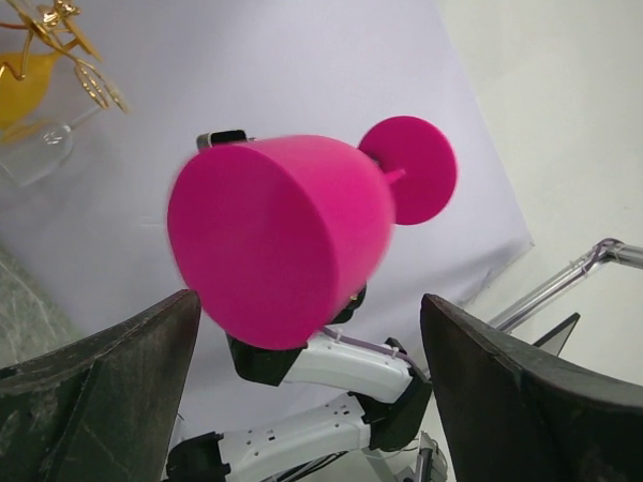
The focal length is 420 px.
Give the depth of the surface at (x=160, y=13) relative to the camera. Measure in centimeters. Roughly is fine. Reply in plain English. It's roughly 68 centimeters from the lens.
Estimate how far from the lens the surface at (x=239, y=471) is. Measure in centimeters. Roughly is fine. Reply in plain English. I'd estimate 50 centimeters.
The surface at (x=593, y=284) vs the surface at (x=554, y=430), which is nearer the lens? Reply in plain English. Going with the surface at (x=554, y=430).
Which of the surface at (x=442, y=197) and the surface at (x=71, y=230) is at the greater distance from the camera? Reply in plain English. The surface at (x=71, y=230) is farther.
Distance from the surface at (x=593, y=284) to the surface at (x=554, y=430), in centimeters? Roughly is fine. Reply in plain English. Roughly 113 centimeters in a straight line.
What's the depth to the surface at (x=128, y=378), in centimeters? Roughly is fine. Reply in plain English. About 9 centimeters from the camera.
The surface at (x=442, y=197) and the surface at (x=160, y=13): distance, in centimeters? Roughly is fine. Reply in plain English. About 63 centimeters.
